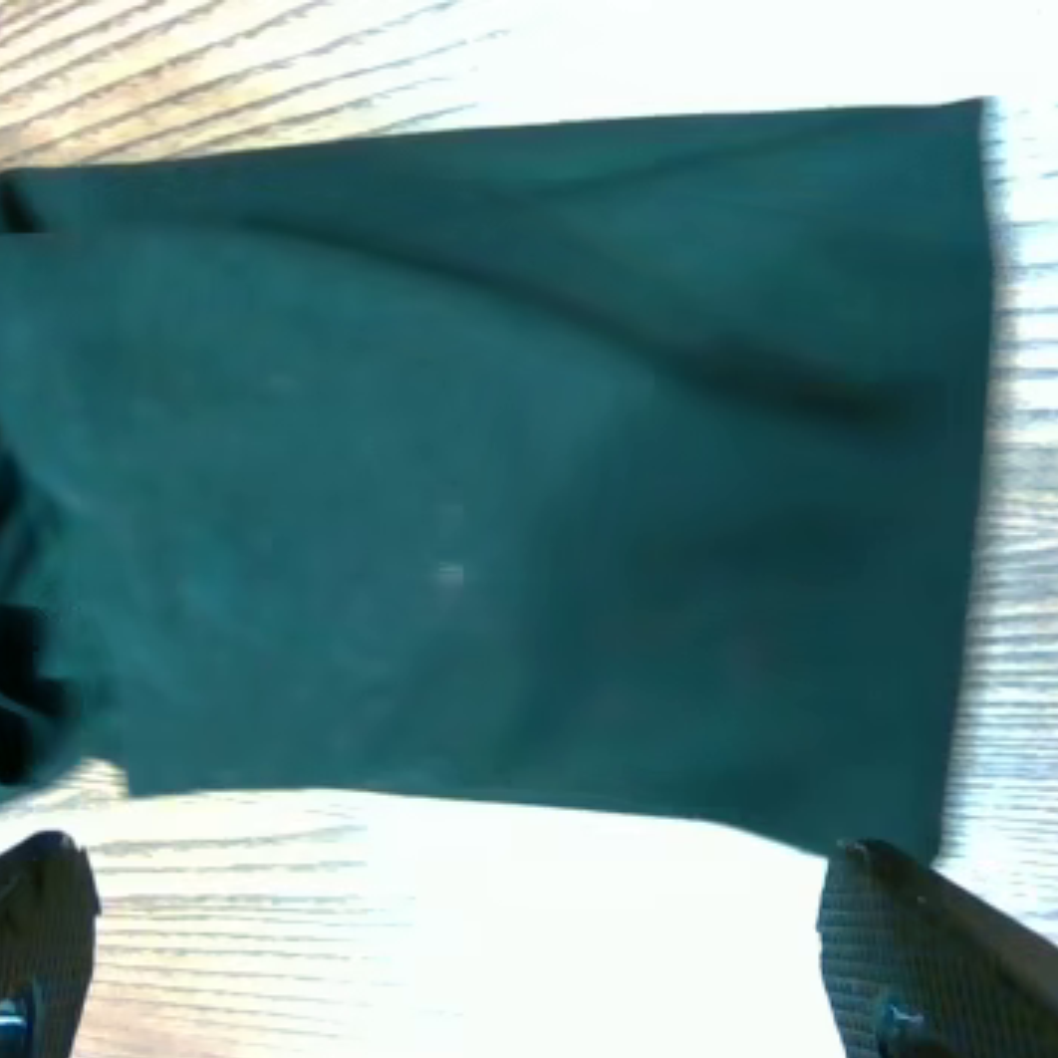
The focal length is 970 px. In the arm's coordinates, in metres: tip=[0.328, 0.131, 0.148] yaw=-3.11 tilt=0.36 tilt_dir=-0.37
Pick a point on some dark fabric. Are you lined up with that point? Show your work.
Dark fabric: at (398, 464)
Spot straight below the gripper: (666, 507)
Offset right in the picture: about -0.068 m
Offset up in the picture: about 0.006 m
Picture right, in the arm's axes = (cos(yaw), sin(yaw)) = (cos(-3.11), sin(-3.11)) = (-1.000, -0.032)
Picture up, in the arm's axes = (-sin(yaw), cos(yaw)) = (0.032, -1.000)
Move = offset right * picture right + offset up * picture up = -0.068 * (-1.000, -0.032) + 0.006 * (0.032, -1.000) = (0.068, -0.004) m
Goal = tip + move = (0.328, 0.131) + (0.068, -0.004) = (0.396, 0.127) m
Length of the move = sqrt(0.068^2 + (-0.004)^2) = 0.068 m
Lined up (within 0.02 m)? 0.068 >= 0.02, so no
